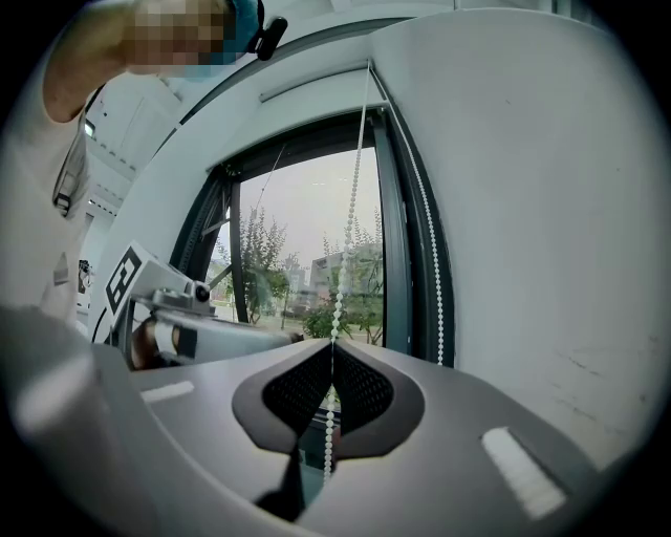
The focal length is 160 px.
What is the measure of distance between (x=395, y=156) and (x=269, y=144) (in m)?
0.457

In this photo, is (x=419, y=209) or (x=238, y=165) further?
(x=238, y=165)

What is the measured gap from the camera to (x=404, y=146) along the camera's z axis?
262 millimetres

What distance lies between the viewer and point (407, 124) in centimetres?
28.0

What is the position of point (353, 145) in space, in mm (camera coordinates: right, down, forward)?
(60, -409, 464)

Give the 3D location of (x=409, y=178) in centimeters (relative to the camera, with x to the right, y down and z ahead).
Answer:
(12.7, -15.0, 24.1)

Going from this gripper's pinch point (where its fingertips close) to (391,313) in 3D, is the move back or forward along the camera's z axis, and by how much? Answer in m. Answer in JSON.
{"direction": "forward", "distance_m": 0.112}

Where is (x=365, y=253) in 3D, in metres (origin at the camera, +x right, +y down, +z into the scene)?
(0.091, -0.037, 0.490)

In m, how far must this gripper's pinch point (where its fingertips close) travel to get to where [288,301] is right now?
0.517

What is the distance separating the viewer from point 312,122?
15.67 inches

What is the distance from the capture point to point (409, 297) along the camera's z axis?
0.218m

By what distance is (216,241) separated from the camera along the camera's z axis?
0.579m

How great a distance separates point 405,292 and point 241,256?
2.177 ft

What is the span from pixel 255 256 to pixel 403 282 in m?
0.590

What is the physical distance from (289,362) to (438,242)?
8.48 inches

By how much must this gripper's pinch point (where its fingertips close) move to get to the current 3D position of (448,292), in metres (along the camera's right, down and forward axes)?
(0.143, -0.020, 0.062)

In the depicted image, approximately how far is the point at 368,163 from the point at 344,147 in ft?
0.340

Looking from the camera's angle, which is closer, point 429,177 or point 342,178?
point 429,177

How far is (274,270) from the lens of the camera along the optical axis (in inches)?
23.44

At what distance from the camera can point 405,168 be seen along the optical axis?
25.2 cm

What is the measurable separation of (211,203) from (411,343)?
2.582 ft

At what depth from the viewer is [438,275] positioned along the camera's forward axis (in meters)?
0.178

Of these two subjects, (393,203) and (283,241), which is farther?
(283,241)

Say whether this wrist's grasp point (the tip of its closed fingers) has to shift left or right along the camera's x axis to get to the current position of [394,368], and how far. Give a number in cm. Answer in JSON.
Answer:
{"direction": "right", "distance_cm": 3.5}

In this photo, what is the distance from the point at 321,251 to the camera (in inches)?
21.31
